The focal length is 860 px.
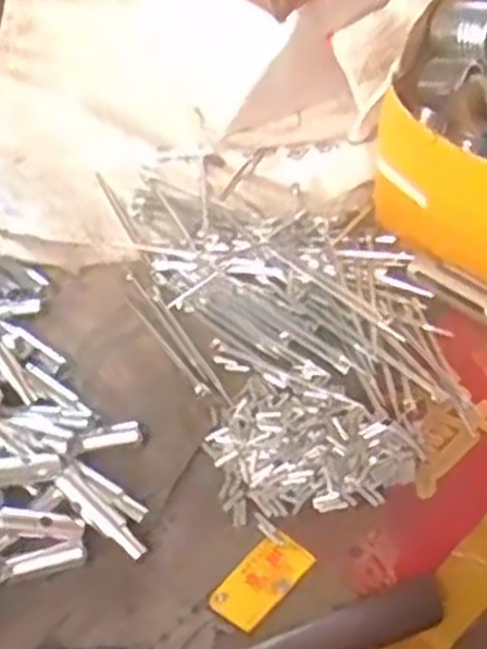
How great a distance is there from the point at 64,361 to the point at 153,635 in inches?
6.21

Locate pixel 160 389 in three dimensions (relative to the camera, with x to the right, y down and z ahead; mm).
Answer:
(-41, 33, 433)

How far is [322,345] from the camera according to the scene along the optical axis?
1.436 feet

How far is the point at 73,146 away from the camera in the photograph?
55.3 cm

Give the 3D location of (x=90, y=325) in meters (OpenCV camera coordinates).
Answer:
(-0.080, 0.002, 0.467)

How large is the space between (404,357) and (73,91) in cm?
30.6

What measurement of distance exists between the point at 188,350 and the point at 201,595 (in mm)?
136

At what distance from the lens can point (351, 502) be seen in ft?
1.226

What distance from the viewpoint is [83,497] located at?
379mm

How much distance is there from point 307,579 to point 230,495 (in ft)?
0.182

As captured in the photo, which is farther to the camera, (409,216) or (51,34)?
(51,34)

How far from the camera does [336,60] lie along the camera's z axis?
520mm

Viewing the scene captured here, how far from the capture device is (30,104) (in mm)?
583

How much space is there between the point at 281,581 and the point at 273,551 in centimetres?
1.5

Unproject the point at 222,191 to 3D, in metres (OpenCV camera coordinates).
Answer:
(-0.012, -0.075, 0.520)

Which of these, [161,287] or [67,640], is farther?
[161,287]

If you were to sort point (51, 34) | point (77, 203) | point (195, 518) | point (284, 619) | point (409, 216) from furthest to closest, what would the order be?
1. point (51, 34)
2. point (77, 203)
3. point (409, 216)
4. point (195, 518)
5. point (284, 619)

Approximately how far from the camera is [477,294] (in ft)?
1.428

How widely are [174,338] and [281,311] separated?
0.057 m

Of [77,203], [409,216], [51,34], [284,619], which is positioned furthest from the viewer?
[51,34]

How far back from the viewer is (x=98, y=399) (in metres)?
0.433

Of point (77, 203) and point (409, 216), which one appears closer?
point (409, 216)

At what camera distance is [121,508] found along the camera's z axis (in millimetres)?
380
